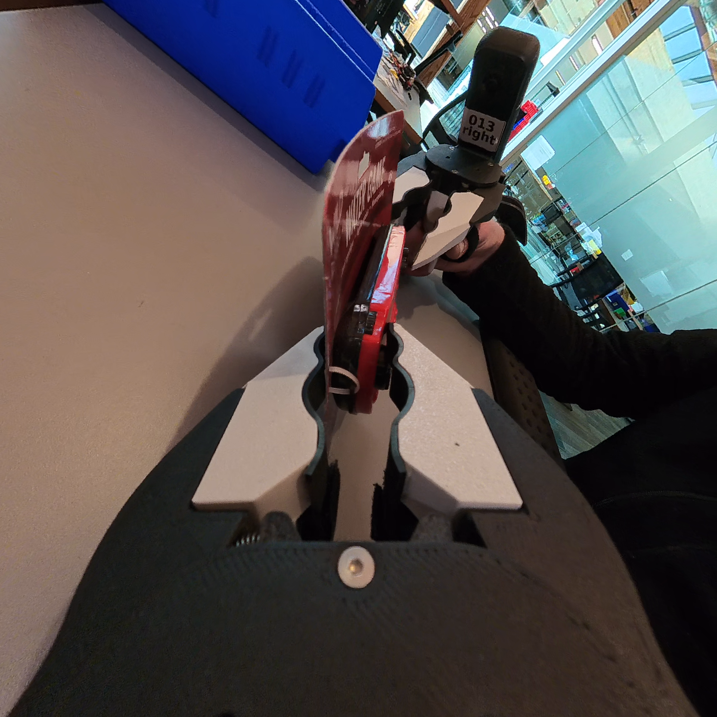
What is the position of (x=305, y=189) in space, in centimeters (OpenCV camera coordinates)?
(-5.6, -17.7, 31.6)

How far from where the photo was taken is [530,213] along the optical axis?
446.0 cm

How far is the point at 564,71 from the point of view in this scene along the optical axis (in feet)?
12.21

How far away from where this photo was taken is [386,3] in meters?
1.14

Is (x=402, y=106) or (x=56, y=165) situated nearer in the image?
(x=56, y=165)

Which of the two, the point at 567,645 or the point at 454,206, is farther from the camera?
the point at 454,206

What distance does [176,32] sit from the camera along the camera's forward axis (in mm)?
257

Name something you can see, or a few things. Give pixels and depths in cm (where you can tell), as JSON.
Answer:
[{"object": "white sticker", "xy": [479, 131], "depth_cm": 27.4}, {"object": "grey table", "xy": [117, 271], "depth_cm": 15.9}, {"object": "water game toy", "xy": [377, 311]}, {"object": "blue bin", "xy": [253, 69], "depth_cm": 27.0}]

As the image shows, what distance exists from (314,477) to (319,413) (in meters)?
0.13

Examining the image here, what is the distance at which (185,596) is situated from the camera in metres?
0.05

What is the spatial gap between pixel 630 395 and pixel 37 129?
0.63 m

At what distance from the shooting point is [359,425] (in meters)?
0.22

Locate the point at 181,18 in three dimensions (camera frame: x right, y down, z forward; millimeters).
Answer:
(-147, -282, 250)

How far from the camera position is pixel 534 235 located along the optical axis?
15.423 feet

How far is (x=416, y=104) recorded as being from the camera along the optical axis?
1.66 meters

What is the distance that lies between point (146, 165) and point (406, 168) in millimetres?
206

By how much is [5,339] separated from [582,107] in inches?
175.38

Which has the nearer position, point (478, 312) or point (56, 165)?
point (56, 165)
